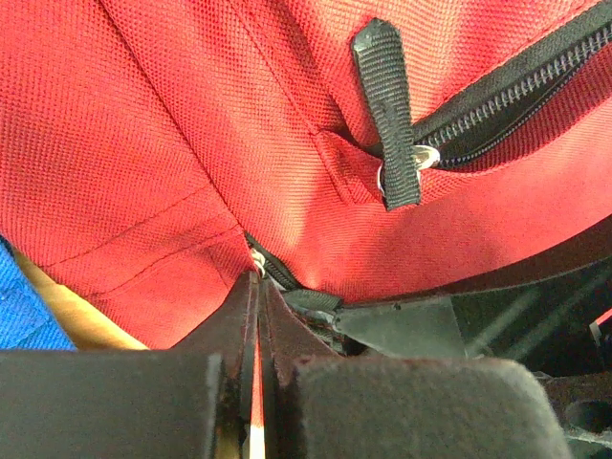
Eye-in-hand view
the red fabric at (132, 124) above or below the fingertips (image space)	above
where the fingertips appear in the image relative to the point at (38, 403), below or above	above
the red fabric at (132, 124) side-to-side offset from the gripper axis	left: 3.2 cm
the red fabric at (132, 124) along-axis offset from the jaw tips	0.6 cm
